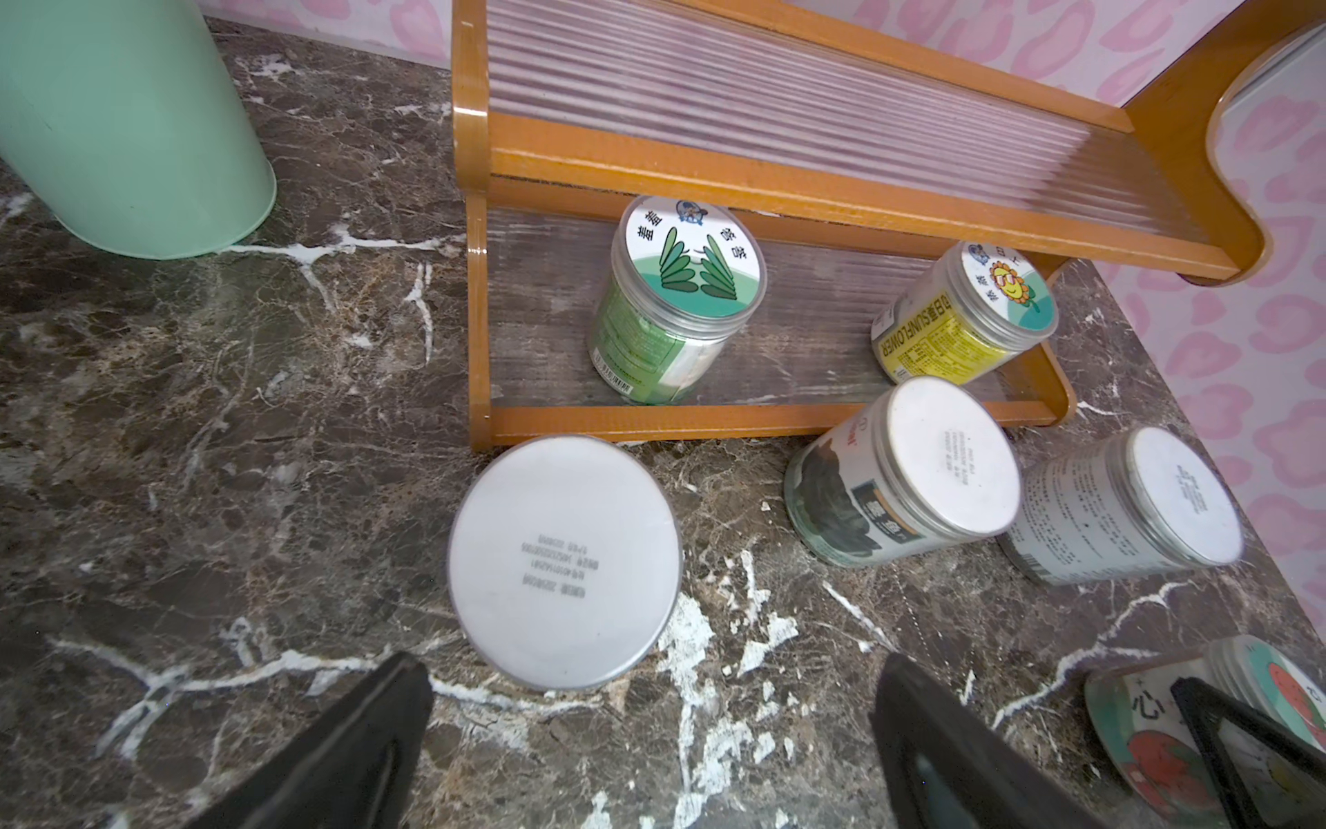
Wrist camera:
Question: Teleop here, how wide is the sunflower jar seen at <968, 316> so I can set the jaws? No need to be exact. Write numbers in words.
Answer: Eight centimetres

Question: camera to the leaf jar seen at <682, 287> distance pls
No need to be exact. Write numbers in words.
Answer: Twenty-three centimetres

